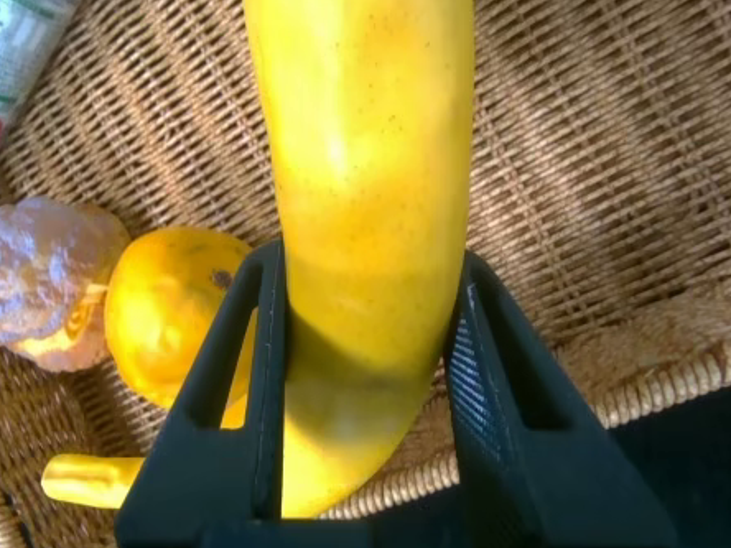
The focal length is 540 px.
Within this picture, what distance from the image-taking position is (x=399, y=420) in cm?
11.7

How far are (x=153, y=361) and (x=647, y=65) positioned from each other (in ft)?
0.674

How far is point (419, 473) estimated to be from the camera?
164mm

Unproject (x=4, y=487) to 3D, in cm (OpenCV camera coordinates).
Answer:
(-15.2, 9.0, 20.9)

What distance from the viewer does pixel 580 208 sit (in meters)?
0.208

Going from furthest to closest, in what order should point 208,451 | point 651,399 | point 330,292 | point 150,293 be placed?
point 150,293 > point 651,399 > point 330,292 > point 208,451

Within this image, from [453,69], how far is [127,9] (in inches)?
8.63

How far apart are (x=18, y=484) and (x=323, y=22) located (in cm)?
23.5

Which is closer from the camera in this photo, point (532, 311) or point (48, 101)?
point (532, 311)

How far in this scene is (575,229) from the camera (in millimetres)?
209

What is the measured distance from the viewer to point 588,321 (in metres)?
0.211

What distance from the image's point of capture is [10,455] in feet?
0.713

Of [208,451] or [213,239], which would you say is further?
[213,239]

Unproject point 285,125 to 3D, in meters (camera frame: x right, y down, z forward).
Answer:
(-0.013, -0.024, 0.088)

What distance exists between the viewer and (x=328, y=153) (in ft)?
0.282

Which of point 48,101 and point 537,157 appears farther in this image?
point 48,101

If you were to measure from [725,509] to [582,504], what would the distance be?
0.619ft

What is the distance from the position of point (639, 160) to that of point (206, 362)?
0.587 feet

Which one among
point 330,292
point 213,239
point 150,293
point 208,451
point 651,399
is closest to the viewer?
point 208,451

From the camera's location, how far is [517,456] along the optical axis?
7.6cm

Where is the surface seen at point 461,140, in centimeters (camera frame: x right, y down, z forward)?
(1.6, -2.2, 9.1)

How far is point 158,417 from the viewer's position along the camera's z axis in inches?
10.22

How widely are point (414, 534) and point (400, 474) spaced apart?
91 millimetres
